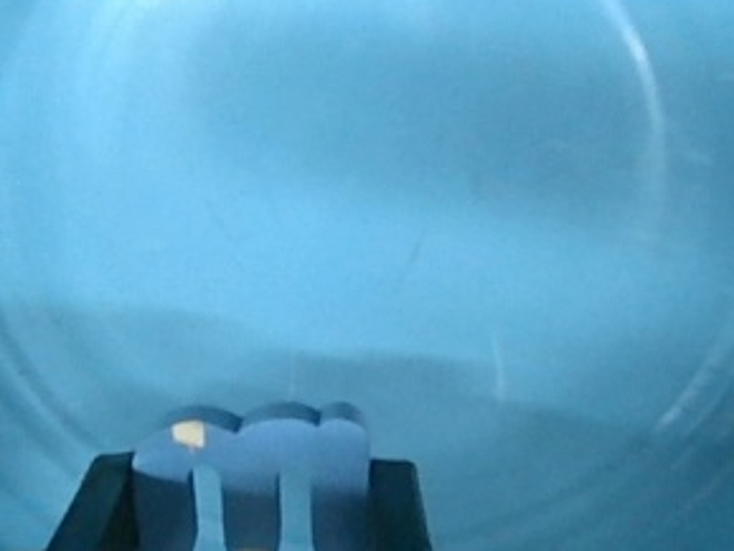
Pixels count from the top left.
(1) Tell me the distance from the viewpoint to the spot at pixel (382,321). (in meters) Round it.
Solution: approximately 0.20 m
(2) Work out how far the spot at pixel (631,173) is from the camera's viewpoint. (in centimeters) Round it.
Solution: approximately 19 cm
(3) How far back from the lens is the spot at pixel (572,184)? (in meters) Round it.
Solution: approximately 0.19 m
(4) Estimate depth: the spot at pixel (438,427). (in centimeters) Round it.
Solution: approximately 20 cm
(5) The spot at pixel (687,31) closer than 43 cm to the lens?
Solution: yep
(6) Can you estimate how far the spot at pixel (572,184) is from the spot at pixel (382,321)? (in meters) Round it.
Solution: approximately 0.05 m
